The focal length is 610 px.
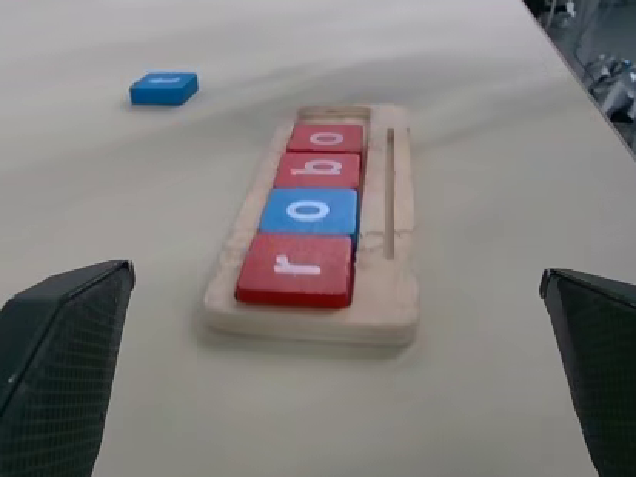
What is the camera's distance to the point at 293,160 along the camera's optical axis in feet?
0.739

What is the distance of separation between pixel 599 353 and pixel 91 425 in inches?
2.80

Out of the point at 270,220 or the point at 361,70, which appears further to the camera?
the point at 361,70

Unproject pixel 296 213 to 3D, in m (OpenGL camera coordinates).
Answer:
(-0.007, 0.008, -0.190)

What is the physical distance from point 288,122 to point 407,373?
15.5 centimetres

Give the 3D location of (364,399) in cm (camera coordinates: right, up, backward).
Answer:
(1.0, -3.7, -14.0)

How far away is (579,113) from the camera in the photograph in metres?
0.292

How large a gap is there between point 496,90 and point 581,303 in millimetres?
250

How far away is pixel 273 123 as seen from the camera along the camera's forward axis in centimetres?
28.6

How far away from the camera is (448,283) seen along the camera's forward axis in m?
0.177

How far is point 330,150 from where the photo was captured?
0.234 m

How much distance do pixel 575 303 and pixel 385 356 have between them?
6.5cm

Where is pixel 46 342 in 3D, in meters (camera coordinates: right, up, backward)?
(-0.031, -0.012, -0.067)

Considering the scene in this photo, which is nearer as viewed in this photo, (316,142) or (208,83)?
(316,142)

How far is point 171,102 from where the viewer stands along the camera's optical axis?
0.312 meters

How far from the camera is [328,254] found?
0.557ft

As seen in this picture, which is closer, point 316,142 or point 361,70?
point 316,142

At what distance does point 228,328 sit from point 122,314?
0.199ft

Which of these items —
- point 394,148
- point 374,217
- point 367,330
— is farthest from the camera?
point 394,148

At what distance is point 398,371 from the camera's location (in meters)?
0.147

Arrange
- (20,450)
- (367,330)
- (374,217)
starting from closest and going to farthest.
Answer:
1. (20,450)
2. (367,330)
3. (374,217)

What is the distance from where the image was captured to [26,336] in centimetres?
6.6

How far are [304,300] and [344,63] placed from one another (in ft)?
0.792
